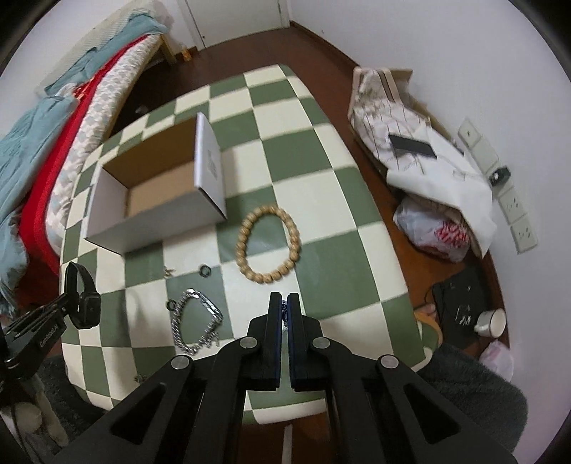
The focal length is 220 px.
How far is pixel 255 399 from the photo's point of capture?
0.590 feet

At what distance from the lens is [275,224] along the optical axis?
0.777 ft

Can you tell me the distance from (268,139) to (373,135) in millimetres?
446

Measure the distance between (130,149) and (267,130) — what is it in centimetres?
19.6

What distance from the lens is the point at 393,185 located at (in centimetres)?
52.2

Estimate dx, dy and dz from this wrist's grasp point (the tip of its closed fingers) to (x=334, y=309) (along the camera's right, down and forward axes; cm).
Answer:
(4.7, 2.8, 7.2)

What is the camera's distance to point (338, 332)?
19.4cm

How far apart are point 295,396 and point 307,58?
1.656 metres

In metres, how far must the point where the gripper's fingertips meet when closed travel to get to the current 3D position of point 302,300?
0.084

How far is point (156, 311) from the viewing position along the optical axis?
0.221 metres

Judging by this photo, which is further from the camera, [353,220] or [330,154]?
[330,154]

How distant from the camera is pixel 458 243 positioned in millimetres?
454

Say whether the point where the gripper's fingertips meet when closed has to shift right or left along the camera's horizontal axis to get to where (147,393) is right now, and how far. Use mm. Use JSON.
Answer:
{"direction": "left", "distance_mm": 43}

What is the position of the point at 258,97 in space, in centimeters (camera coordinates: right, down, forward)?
(-4.3, -24.6, 31.5)

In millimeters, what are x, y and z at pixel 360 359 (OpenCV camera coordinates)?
(27, 42, 67)

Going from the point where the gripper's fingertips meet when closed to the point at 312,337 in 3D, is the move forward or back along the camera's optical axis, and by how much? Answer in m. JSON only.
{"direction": "back", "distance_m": 0.045}

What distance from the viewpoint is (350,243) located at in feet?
0.722

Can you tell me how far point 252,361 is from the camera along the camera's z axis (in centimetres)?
7.2

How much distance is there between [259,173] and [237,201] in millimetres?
45

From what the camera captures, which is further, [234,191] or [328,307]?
[234,191]

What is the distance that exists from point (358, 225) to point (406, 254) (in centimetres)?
51.3

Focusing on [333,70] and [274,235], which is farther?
[333,70]

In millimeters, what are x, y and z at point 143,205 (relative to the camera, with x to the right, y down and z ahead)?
(-204, -54, 272)

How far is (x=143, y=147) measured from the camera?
9.16 inches

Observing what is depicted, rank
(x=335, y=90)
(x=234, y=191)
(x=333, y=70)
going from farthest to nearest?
(x=333, y=70) → (x=335, y=90) → (x=234, y=191)

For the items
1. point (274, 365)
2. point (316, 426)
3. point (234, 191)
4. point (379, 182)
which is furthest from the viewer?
point (379, 182)

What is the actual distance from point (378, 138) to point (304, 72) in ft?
2.773
